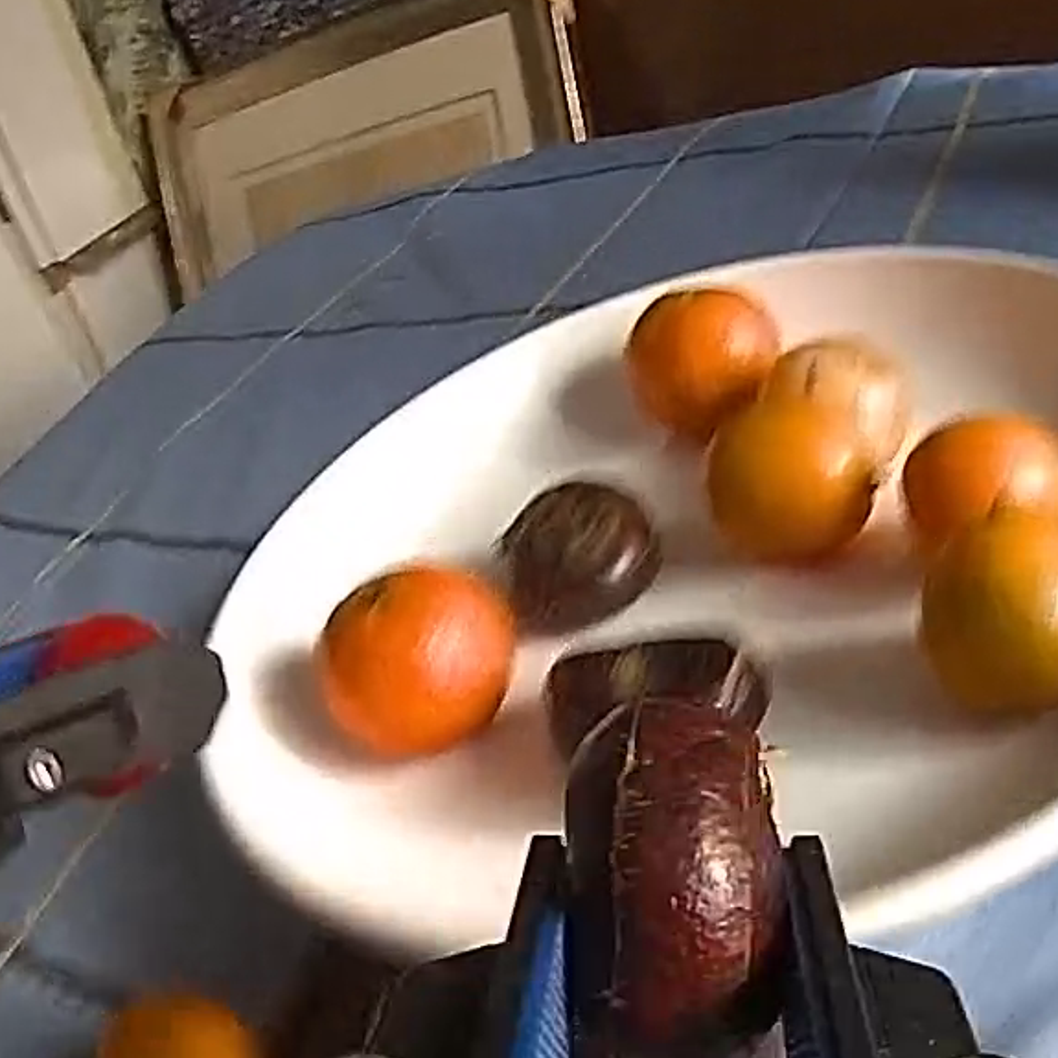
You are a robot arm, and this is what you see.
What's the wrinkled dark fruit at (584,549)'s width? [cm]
About 3.7 centimetres.
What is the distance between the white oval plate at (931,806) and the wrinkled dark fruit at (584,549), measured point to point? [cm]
About 10.5 centimetres.
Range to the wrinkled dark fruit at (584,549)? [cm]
About 26.6 centimetres.
